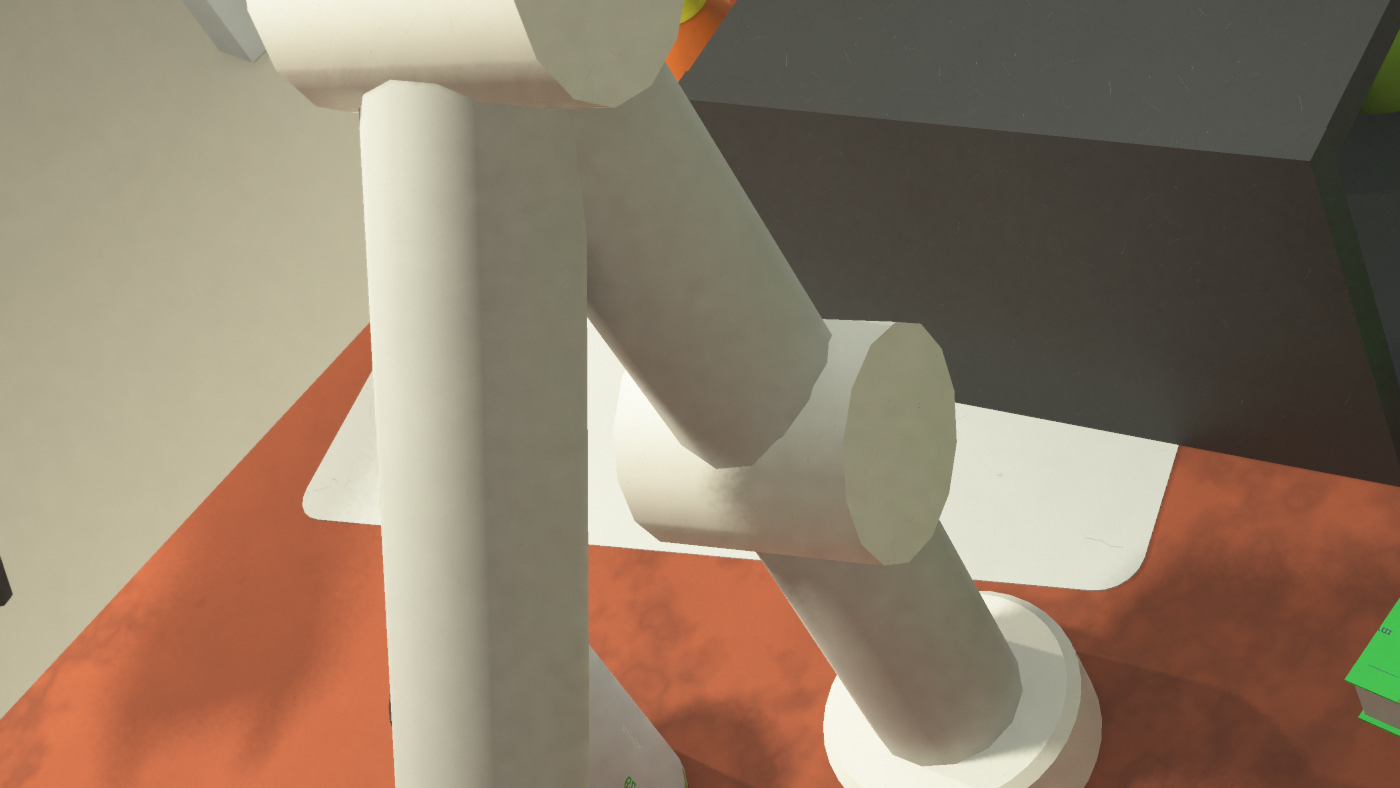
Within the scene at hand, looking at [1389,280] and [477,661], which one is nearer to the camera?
[477,661]

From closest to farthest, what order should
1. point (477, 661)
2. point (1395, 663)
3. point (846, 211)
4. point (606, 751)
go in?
1. point (477, 661)
2. point (1395, 663)
3. point (606, 751)
4. point (846, 211)

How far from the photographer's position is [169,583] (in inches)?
40.81

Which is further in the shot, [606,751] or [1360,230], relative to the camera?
[1360,230]

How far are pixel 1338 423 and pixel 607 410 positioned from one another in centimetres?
34.5

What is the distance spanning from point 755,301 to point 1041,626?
235 millimetres

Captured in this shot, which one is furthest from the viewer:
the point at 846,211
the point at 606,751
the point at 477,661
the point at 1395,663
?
the point at 846,211

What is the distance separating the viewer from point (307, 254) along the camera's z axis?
8.242 ft

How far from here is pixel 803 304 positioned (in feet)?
2.022

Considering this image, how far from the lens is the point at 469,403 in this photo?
54.6cm

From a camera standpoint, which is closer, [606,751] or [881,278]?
[606,751]

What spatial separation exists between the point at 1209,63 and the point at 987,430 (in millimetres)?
217

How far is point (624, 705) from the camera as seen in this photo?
0.789 meters

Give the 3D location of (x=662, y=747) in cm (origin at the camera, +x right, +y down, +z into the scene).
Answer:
(-1.4, 13.4, 81.6)

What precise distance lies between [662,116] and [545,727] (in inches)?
6.83

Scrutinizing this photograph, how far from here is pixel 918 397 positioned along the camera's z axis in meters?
0.650

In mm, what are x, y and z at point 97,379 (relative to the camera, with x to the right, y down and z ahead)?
(-707, -17, 2524)

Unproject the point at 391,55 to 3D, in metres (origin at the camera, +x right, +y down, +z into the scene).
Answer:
(-0.072, -0.079, 0.504)

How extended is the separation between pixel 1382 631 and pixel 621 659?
31.1cm

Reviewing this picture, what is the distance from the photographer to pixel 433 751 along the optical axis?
598 mm

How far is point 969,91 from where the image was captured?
0.758 metres

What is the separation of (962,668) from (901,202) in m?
0.184

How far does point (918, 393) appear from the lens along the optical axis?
0.650m
